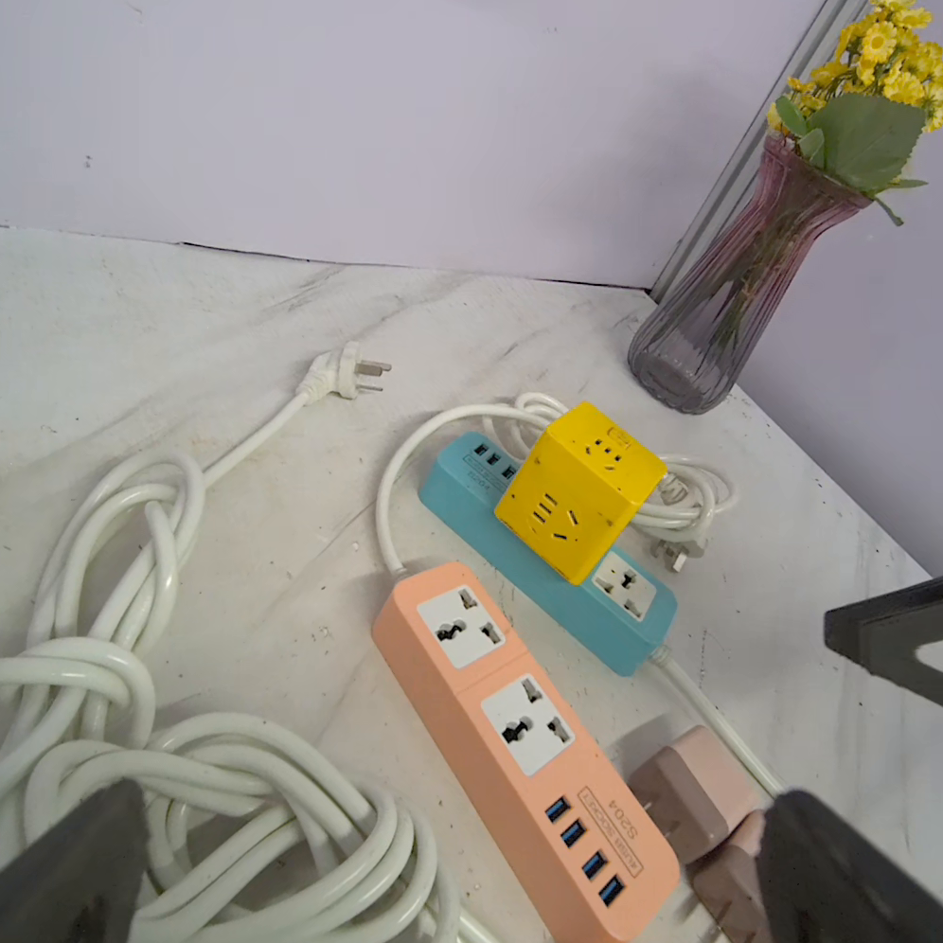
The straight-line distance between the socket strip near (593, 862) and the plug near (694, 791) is 7 cm.
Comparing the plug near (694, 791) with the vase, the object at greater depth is the vase.
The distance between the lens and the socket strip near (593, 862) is 25 cm.
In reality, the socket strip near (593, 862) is 6 cm wide.
